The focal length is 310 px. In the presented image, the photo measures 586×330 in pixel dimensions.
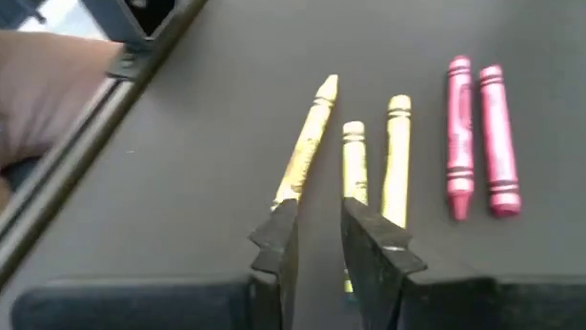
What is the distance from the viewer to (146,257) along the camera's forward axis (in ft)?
0.45

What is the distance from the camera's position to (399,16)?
7.83 inches

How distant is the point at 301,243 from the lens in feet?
0.44

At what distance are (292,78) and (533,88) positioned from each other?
0.13m

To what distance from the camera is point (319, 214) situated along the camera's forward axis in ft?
0.46

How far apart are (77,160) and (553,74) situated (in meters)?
0.26

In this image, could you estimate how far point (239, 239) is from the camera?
0.14m

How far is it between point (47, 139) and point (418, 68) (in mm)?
621

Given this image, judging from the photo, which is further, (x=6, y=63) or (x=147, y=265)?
(x=6, y=63)

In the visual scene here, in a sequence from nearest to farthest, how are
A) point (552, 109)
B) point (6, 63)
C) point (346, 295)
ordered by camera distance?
point (346, 295)
point (552, 109)
point (6, 63)

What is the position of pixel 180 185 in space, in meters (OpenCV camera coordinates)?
(-0.055, 0.010, 0.153)

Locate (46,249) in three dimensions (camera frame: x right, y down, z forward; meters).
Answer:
(-0.115, 0.039, 0.142)

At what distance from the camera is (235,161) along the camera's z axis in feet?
0.51

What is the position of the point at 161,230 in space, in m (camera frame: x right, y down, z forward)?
(-0.061, 0.030, 0.142)

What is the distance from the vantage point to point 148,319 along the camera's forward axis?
0.03 meters

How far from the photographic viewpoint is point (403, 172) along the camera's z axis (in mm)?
138

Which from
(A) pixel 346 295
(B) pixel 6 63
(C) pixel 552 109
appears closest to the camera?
(A) pixel 346 295

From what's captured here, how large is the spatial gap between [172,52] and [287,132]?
0.10 metres

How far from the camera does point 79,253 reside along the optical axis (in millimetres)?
140

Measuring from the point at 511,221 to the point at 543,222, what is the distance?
0.01 meters

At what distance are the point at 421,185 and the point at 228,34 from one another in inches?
6.01

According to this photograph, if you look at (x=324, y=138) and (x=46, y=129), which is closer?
(x=324, y=138)

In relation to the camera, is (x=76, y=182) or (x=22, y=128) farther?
(x=22, y=128)
